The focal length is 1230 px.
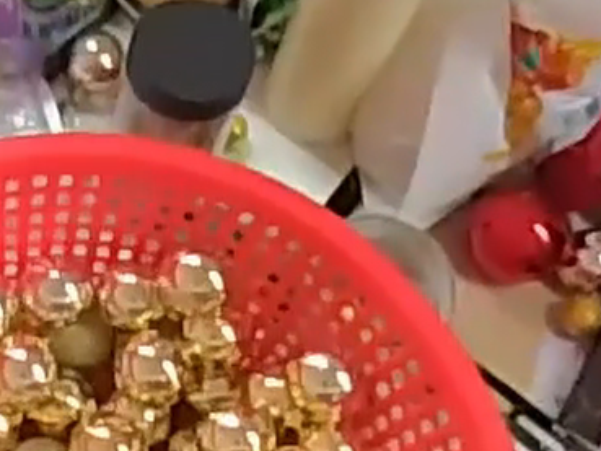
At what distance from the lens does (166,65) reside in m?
0.624

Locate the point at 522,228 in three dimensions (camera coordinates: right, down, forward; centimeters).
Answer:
(12.4, 0.1, 75.5)

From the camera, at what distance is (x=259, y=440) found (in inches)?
24.10

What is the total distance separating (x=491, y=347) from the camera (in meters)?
0.754

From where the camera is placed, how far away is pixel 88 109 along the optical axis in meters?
0.755

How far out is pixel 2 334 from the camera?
61.7 cm

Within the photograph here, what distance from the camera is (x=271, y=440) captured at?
0.616m

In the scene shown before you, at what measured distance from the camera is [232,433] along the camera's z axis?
2.017 feet

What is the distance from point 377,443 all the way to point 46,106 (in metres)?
0.286

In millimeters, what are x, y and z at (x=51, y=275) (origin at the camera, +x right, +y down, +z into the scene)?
(-127, 26, 626)

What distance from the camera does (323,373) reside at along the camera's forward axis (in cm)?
61.6

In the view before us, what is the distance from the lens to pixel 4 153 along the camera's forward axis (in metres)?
0.592

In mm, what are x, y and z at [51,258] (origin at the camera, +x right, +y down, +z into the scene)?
(-129, 17, 635)

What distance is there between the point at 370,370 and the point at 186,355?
9.2 centimetres
